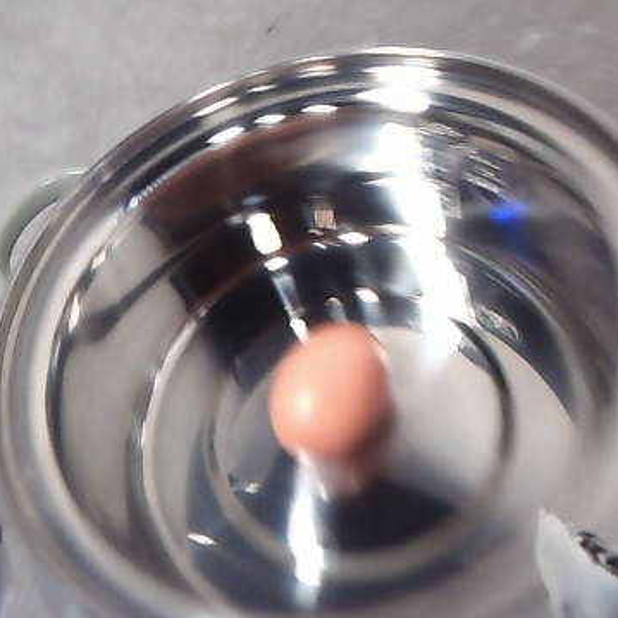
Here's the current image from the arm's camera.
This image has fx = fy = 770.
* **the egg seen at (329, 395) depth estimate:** 28.8 centimetres.
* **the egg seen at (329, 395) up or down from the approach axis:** Down.
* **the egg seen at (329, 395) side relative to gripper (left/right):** Right.
